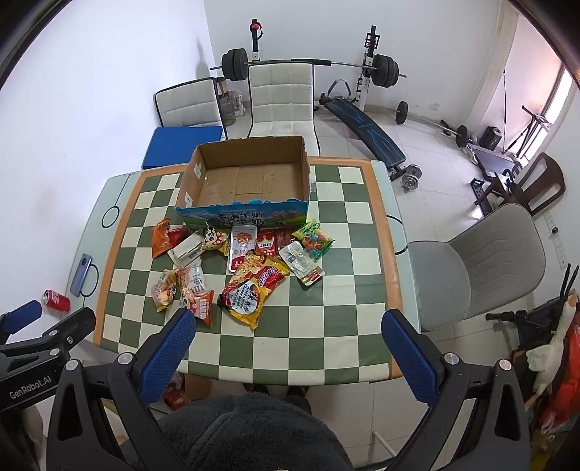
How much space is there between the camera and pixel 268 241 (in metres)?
0.60

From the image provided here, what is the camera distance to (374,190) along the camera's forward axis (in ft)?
2.25

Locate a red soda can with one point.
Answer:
[56,301]

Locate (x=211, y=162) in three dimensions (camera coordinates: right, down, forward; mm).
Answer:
(-267, -283, 692)

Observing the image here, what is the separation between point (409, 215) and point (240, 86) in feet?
7.55

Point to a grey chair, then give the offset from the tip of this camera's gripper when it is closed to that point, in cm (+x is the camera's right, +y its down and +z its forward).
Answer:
(479, 265), offset (93.3, 6.2, 66.1)

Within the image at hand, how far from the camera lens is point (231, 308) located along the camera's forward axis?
1.661ft

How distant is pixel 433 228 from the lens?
5.072ft

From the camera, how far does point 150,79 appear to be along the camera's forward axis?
0.88 metres

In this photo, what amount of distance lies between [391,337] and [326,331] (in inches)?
16.73

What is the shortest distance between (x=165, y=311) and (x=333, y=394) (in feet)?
3.29

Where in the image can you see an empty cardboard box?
[250,181]

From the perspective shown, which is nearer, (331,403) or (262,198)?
(262,198)

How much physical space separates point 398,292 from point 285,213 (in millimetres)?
367

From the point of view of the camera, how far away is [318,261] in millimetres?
577

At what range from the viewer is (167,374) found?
0.269 feet

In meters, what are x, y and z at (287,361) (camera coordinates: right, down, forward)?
(-0.003, 0.270, 0.467)

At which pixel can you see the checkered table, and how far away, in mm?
(326, 326), 503 mm

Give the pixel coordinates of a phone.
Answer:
(82, 275)

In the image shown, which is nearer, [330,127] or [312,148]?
[312,148]

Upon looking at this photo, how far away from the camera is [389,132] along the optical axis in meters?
2.11

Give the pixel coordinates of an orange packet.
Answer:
[161,237]

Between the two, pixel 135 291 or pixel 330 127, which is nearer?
pixel 135 291
